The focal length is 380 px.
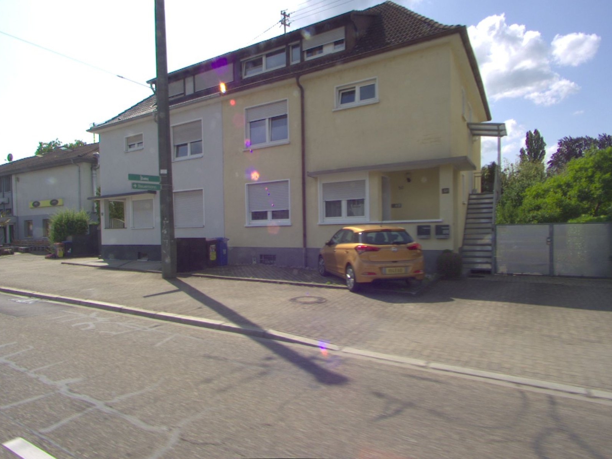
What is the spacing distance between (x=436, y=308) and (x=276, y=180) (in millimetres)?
8346

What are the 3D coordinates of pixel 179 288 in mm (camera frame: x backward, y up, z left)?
(-9504, -1472, 3262)

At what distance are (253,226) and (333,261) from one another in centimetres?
530

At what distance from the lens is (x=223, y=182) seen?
50.5 ft

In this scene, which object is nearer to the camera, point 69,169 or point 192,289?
point 192,289

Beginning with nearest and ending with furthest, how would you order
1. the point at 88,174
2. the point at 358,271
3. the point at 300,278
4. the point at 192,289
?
the point at 358,271, the point at 192,289, the point at 300,278, the point at 88,174

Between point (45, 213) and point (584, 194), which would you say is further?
point (45, 213)

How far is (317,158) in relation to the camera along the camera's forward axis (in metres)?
13.3

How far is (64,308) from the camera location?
767 cm

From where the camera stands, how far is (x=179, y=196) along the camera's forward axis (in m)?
16.8

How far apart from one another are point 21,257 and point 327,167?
1950cm

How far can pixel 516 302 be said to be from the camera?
787cm

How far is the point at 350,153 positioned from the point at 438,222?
3.58m

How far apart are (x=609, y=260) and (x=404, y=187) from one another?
19.3 ft

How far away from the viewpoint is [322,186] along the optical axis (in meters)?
13.3

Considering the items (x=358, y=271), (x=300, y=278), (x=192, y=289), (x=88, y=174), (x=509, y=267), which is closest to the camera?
(x=358, y=271)

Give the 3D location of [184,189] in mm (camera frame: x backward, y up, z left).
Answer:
(-16496, 1717, 5413)

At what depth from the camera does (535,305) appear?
752 centimetres

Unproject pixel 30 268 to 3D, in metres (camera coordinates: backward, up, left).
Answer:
(-15.05, -1.58, 11.56)

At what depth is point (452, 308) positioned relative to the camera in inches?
289

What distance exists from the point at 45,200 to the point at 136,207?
1769 cm

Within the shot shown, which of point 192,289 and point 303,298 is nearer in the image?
point 303,298

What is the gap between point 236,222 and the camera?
15123mm
